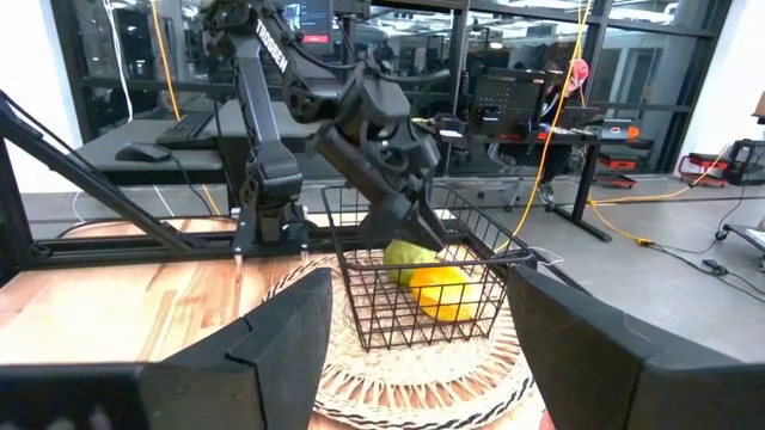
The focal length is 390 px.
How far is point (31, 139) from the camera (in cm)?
51.4
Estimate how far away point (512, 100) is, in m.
2.292
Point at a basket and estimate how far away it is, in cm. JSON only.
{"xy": [445, 311], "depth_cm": 50.5}
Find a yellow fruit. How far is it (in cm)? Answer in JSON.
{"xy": [434, 280], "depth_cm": 52.8}
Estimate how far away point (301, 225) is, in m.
0.699
